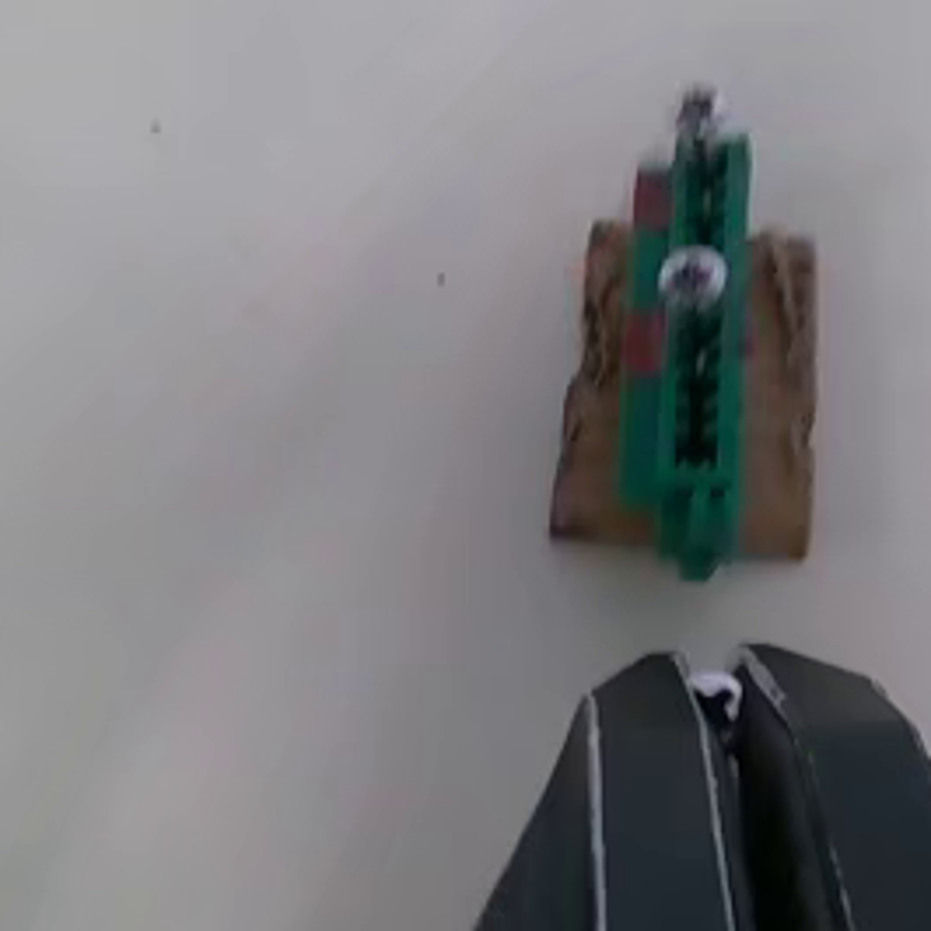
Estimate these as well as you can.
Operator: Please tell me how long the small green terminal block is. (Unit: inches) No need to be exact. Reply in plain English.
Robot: Around 2 in long.
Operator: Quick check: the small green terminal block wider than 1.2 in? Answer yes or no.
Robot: no
